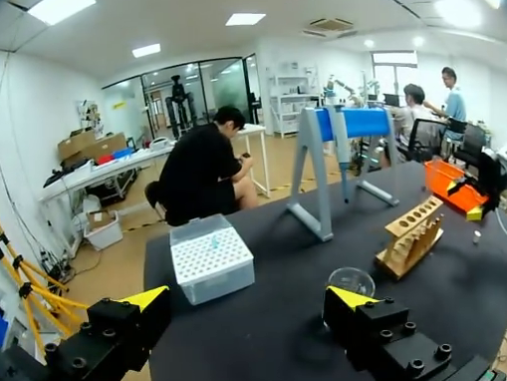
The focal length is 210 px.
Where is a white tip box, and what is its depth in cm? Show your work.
Position in the image: (212, 259)
Edges: (175, 269), (245, 245)
Span in the image = sqrt((245 - 175)^2 + (269 - 245)^2) = 74 px
True span: about 12.8 cm
Distance from the camera = focal length * true span / span in the image = 210 * 12.8 / 74 = 36.3 cm
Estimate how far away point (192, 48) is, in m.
3.931
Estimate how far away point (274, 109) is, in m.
4.469
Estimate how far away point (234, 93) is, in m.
5.278
